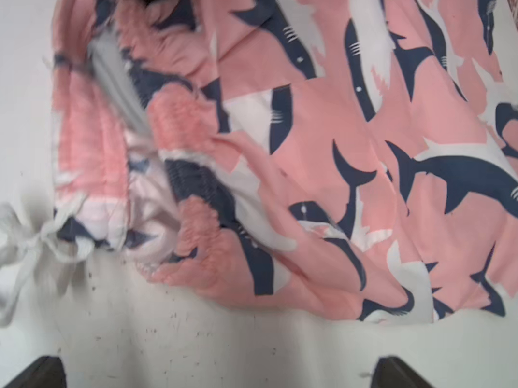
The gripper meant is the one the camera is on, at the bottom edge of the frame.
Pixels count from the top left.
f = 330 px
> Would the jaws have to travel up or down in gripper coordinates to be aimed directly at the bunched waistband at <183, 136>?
up
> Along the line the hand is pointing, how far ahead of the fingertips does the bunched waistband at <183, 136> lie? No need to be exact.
approximately 9 cm
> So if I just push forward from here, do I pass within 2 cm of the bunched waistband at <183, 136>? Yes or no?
no
